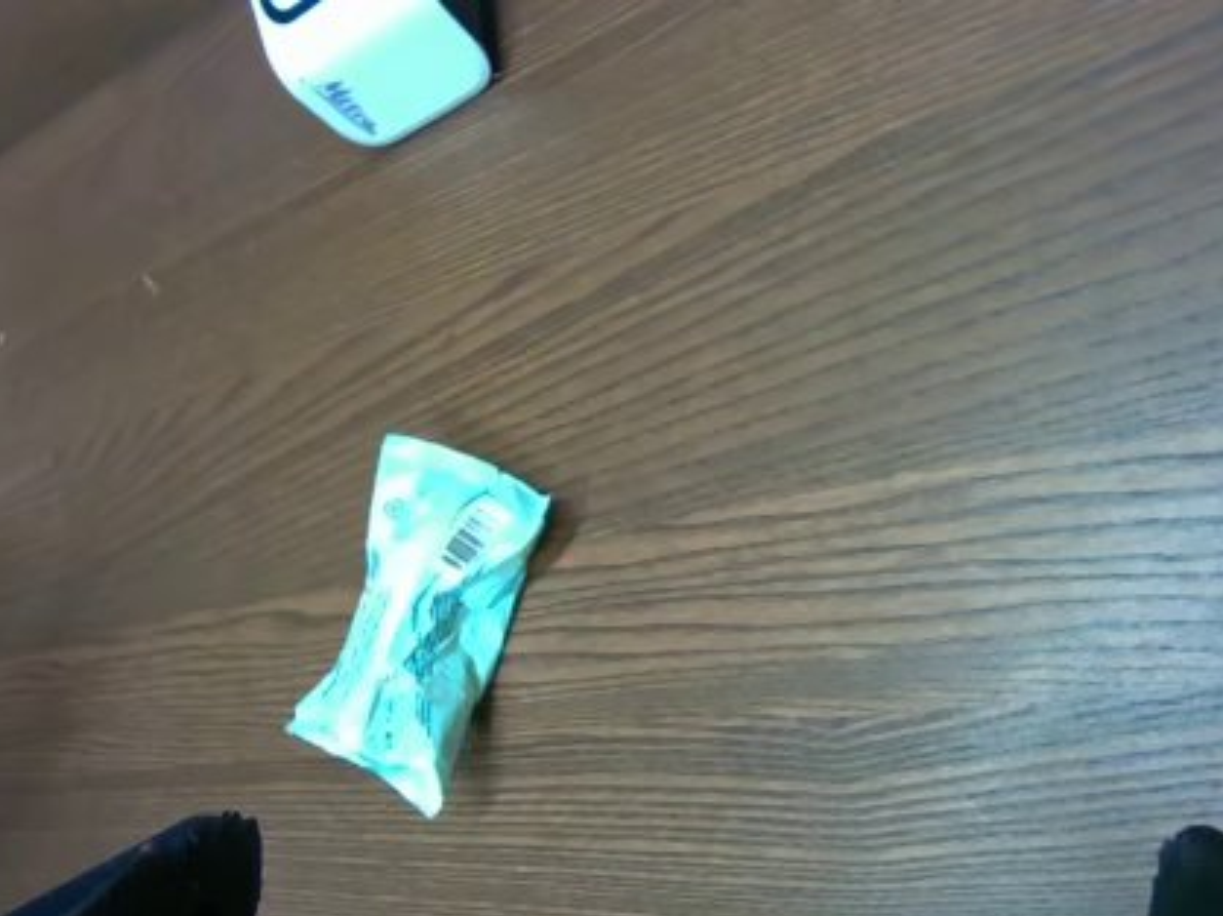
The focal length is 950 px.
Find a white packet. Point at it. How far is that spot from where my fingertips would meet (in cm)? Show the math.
Where the fingertips would meet: at (703, 871), depth ≈ 9.5 cm
White packet: at (457, 516), depth ≈ 35.3 cm
Forward = object depth − fingertip depth = 35.3 − 9.5 = 25.8 cm
Right of the fingertips ≈ -9.2 cm
Down from the fingertips ≈ -3.7 cm
Distance = √(forward² + right² + down²) = √(25.8² + (-9.2)² + (-3.7)²) = 27.6 cm
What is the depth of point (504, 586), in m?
0.36
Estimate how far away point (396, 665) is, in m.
0.34
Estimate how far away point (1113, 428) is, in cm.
26.8
